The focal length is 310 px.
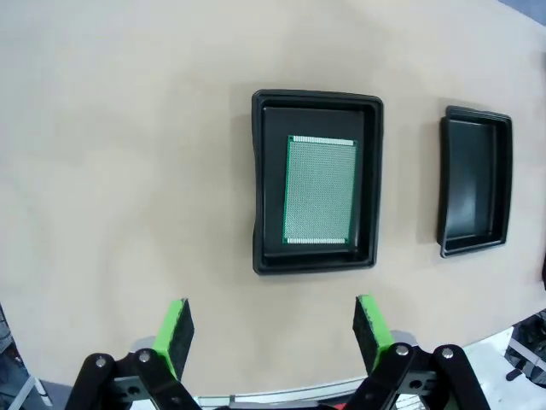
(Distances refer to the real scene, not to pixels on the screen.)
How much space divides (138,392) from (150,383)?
19mm

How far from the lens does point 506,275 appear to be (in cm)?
41.6

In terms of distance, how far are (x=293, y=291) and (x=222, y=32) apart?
0.311 metres

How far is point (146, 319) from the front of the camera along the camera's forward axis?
344mm

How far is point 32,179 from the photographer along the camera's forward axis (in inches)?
11.48

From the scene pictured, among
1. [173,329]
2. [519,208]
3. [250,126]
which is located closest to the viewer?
[173,329]

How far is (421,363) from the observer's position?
0.089m

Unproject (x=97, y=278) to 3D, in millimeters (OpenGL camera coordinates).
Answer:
(-214, -84, -326)

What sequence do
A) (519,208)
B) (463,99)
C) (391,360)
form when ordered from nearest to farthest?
(391,360), (463,99), (519,208)

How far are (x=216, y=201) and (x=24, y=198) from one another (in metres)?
0.252

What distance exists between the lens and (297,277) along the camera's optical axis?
35.8 cm

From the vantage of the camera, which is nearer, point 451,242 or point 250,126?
point 250,126

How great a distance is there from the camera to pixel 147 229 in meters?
0.324

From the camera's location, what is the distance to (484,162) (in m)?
0.368

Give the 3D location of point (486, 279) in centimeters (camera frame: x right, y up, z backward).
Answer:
(35.0, -11.6, -40.9)

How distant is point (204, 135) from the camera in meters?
0.315

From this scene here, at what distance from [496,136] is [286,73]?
0.320 metres

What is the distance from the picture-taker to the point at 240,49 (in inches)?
11.90

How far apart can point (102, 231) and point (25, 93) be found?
0.207 metres

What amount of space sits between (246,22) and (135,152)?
189 millimetres

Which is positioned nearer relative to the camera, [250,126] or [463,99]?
[250,126]

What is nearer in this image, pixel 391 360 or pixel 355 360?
pixel 391 360

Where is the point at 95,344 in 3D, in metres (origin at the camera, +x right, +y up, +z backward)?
(-0.243, -0.184, -0.341)
